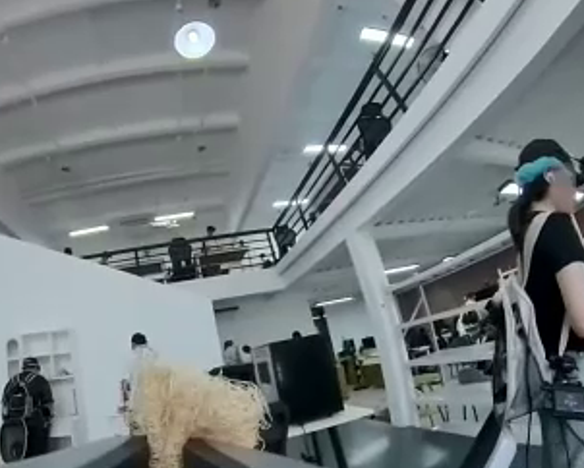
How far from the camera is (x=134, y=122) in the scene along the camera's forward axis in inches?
198.13

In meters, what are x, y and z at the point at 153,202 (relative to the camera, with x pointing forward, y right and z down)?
(6.804, -3.343, -0.911)

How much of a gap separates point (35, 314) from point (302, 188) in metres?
4.531

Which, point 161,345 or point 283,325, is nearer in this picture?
point 161,345

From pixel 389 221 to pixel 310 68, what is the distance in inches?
97.97

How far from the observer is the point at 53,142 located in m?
4.319

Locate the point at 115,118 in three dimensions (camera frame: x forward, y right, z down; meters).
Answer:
(4.745, -3.076, -2.335)

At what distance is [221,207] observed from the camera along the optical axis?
7563 millimetres

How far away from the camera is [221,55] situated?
15.844 feet

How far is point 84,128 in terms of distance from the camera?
177.51 inches

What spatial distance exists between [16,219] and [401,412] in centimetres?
752.8

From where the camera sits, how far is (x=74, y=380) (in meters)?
2.439

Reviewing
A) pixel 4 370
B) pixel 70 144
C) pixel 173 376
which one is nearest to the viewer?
pixel 173 376

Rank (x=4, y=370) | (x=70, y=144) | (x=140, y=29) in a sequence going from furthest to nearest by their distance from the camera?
(x=70, y=144), (x=140, y=29), (x=4, y=370)

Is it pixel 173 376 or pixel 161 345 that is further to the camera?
pixel 161 345

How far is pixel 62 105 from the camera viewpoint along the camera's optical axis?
12.953 ft

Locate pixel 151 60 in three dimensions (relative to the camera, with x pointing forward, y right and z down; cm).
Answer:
(428.6, -203.6, -300.1)

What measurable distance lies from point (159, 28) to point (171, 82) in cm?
103.1

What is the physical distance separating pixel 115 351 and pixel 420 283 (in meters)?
3.804

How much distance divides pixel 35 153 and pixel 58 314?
3.744 meters

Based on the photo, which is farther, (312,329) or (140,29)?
(312,329)

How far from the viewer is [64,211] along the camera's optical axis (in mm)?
5593

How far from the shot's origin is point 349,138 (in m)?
4.159
